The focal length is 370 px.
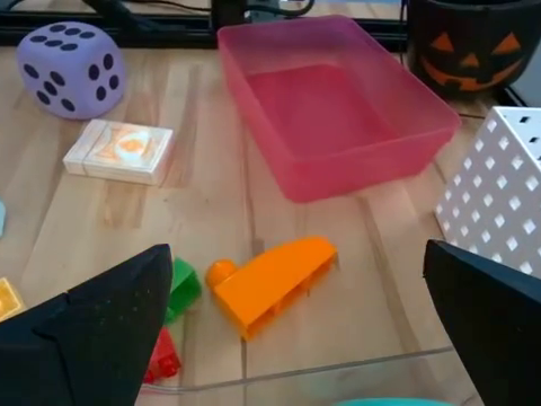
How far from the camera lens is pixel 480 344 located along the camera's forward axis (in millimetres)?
83

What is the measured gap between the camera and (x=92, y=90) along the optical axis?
0.40m

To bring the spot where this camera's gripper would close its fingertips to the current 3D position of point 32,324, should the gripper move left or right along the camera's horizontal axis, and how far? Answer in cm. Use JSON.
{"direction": "left", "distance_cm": 5.2}

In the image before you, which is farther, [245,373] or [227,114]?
[227,114]

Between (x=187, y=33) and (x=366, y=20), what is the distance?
282mm

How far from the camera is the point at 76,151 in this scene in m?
0.36

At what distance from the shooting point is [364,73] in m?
0.48

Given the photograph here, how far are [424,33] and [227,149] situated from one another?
10.58 inches

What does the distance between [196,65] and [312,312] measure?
387mm

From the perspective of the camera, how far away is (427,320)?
29.0 centimetres

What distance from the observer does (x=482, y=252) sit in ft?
0.95

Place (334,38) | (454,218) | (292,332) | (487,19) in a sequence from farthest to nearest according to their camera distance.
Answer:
(334,38) → (487,19) → (454,218) → (292,332)

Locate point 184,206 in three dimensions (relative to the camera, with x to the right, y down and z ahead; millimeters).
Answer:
(-82, 4, 351)

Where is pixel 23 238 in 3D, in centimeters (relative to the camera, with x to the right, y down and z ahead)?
(-21.5, 3.1, 31.8)

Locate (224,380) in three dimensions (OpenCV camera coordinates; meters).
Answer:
(-0.032, 0.123, 0.254)

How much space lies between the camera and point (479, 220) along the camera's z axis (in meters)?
0.29

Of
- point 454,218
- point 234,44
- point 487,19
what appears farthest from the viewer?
point 234,44

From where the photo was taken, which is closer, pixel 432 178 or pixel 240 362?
pixel 240 362

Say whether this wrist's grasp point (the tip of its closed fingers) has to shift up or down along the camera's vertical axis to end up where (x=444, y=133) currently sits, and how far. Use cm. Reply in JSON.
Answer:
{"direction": "up", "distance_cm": 8.4}

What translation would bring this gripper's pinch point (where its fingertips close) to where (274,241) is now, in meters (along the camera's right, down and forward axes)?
(-0.008, 0.017, 0.222)

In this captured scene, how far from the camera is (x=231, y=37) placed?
45.9 cm

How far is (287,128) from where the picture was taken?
1.428 ft

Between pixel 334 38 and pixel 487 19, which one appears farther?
pixel 334 38

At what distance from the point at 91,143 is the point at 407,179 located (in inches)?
12.98

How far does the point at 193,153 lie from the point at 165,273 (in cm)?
31.4

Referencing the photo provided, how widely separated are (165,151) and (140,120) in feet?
0.28

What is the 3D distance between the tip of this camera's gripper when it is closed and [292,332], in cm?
18.8
